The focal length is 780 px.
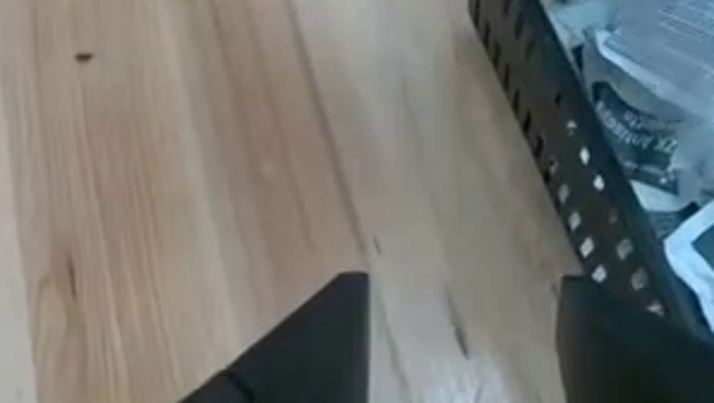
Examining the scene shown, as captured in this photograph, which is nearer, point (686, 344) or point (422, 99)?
point (686, 344)

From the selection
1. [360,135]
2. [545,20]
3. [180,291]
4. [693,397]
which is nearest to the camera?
[693,397]

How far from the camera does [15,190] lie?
18.4 cm

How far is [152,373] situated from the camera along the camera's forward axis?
17.1cm

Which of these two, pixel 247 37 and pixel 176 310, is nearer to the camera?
pixel 176 310

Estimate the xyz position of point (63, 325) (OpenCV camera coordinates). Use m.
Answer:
(-0.063, 0.027, 0.173)

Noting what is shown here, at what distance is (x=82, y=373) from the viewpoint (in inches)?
6.65

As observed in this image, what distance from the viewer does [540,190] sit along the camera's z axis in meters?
0.198

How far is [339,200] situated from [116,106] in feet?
0.197

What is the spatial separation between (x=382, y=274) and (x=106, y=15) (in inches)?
3.92

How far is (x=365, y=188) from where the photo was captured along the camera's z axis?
19.3 cm

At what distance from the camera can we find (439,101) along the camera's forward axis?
0.205 meters

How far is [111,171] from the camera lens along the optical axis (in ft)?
0.617

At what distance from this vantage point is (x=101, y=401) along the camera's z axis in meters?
0.167

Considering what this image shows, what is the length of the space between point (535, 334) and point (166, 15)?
0.125 metres

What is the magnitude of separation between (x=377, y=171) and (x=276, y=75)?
0.037 m

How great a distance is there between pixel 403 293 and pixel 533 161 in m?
0.050

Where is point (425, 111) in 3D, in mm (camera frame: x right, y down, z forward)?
(18, -24, 204)

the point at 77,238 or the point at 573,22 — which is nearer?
the point at 77,238

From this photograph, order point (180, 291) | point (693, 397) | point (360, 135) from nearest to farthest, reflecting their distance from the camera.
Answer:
point (693, 397)
point (180, 291)
point (360, 135)

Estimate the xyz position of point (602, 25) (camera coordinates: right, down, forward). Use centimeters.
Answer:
(6.6, -4.8, 20.6)

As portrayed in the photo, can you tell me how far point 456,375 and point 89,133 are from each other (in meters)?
0.105

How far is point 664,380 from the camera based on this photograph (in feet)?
0.240
